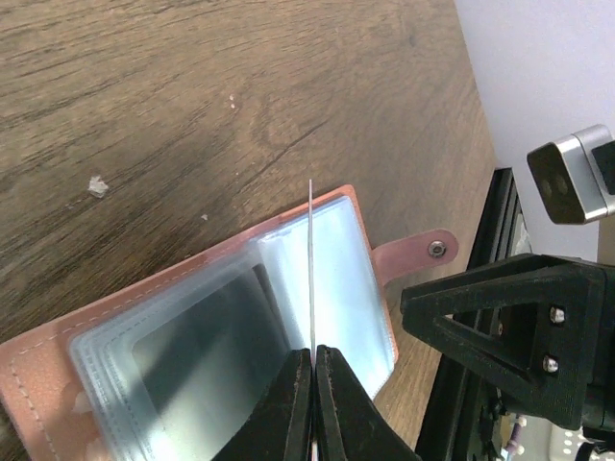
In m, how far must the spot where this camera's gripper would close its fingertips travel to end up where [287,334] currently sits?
0.045

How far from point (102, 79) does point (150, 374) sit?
8.3 cm

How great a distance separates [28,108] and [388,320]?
182 mm

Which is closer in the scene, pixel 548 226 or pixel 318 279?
pixel 318 279

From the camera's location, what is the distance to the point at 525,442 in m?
0.433

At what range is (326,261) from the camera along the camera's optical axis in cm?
16.5

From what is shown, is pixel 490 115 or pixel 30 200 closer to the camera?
pixel 30 200

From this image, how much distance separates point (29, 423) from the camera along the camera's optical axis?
83mm

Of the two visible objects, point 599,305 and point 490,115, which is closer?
point 599,305

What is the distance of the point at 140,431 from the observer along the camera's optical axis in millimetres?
93

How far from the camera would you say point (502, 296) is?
16.2cm

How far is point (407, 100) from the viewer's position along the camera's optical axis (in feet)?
0.912

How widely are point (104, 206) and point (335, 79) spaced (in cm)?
14.3

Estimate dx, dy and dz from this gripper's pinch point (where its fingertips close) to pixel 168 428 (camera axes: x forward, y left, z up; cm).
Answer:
(0.3, 3.8, -1.7)

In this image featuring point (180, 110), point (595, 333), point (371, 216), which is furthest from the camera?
point (371, 216)

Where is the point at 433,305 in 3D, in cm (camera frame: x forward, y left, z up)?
(17.7, -5.8, -3.4)

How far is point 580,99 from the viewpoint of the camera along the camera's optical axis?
44.5 cm

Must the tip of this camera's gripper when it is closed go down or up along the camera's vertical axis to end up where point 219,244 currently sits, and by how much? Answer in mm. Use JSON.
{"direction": "up", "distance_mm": 31}

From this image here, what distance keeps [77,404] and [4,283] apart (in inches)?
1.28

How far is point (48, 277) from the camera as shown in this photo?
9.2cm

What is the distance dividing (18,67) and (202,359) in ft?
0.291

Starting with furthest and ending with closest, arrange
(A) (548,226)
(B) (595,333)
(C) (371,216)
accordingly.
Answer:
(A) (548,226)
(C) (371,216)
(B) (595,333)

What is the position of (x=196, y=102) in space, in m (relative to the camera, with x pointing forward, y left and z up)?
(0.131, 0.040, 0.046)

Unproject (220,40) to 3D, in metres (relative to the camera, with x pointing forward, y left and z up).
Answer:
(0.142, 0.035, 0.074)

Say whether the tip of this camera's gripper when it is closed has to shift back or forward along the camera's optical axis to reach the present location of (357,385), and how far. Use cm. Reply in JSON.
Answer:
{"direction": "back", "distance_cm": 2.4}

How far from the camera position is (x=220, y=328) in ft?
0.377

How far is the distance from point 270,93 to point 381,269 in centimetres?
11.3
